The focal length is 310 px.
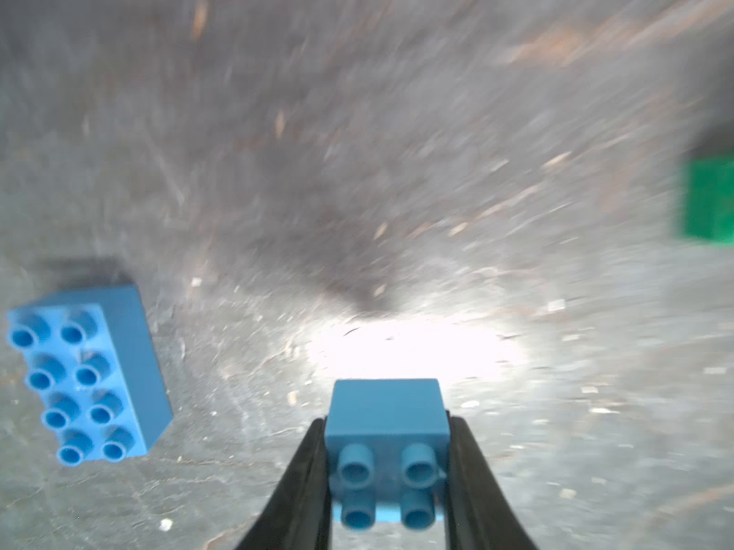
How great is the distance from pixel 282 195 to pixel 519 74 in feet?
0.33

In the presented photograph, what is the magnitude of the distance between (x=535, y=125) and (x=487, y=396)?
0.389 ft

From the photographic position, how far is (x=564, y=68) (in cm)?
11.1

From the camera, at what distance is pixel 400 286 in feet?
0.44

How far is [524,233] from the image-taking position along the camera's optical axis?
0.423 feet

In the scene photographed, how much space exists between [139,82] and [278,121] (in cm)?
4.8

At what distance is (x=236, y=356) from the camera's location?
14.3 cm

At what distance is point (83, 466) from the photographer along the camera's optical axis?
15.9 centimetres

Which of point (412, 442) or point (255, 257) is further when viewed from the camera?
point (255, 257)

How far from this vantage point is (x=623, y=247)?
5.19 inches

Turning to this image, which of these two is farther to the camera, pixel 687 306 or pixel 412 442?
pixel 687 306

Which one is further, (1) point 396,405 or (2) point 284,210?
(2) point 284,210

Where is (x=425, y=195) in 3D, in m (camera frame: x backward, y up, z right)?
(-0.124, 0.030, 0.024)

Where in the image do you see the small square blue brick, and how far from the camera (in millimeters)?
[385, 409], 88 millimeters

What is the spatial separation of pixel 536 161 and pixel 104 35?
0.528 ft

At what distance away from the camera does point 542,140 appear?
118mm

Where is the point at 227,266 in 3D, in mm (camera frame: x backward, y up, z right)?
(-131, 4, -57)

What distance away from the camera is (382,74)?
11.1cm
